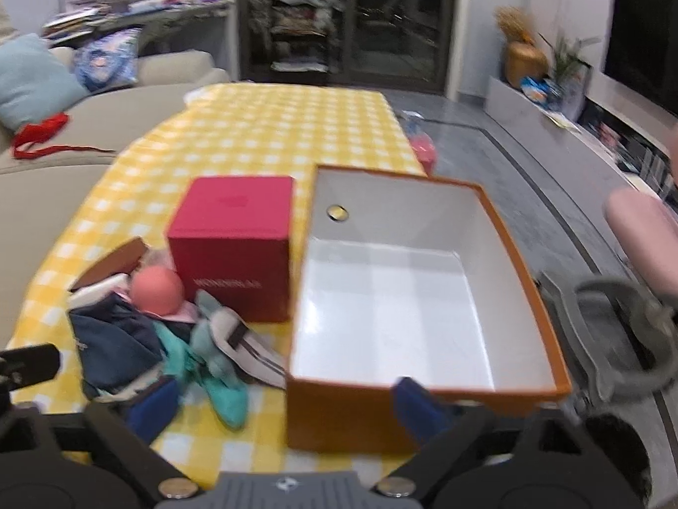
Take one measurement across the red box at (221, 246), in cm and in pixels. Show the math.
Physical size ≈ 11.0 cm
Edges: (168, 245), (288, 249)
Size in pixels = √((288 − 168)² + (249 − 245)²) = 120 px
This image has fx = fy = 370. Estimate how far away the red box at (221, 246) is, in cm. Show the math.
Distance from the camera = focal length × physical size / size in pixels = 370 × 11.0 / 120 = 33.9 cm
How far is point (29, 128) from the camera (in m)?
0.770
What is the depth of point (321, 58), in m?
2.422
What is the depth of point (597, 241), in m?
1.158
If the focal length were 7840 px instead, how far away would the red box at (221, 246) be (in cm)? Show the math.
Distance from the camera = focal length × physical size / size in pixels = 7840 × 11.0 / 120 = 718.7 cm
